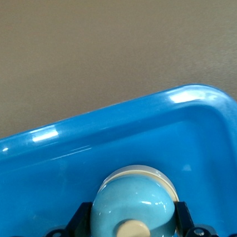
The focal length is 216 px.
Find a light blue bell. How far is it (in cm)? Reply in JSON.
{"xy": [132, 212], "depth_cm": 13.1}
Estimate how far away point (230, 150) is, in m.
0.144
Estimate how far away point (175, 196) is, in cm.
15.4
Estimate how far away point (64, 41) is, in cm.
16.9
